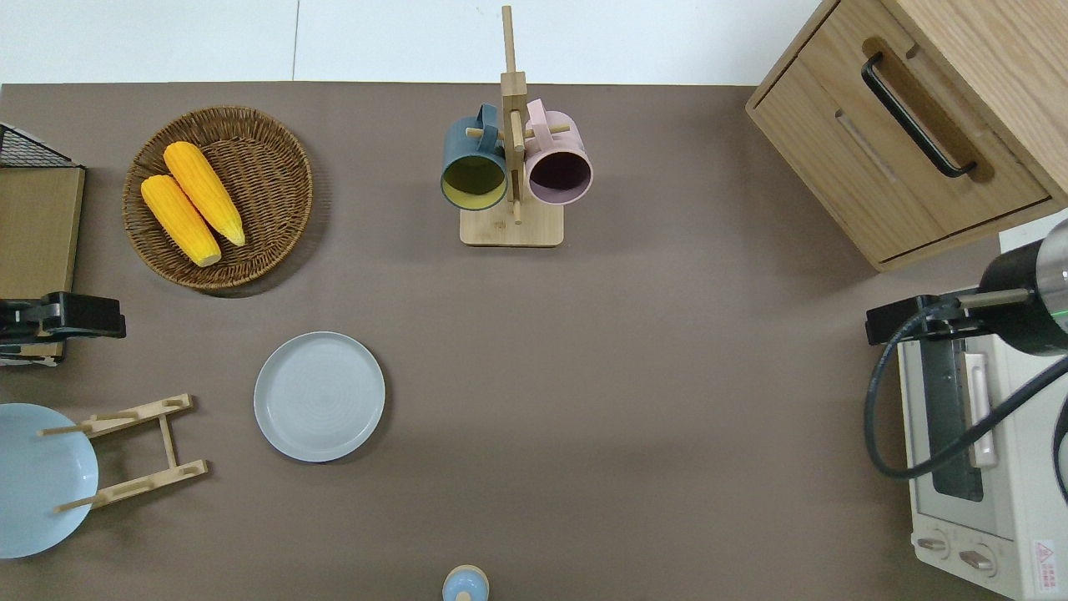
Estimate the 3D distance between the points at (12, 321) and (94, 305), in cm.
5.0
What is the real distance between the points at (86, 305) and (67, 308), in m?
0.017
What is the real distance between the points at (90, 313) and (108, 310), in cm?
2.2
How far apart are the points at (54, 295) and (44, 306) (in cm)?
1.1
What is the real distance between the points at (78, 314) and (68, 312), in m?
0.009
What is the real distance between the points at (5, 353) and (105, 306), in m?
0.121
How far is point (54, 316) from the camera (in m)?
0.420
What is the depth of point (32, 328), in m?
0.428
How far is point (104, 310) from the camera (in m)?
0.469
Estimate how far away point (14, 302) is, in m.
0.421
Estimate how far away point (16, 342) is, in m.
0.433
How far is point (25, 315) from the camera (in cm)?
42.3
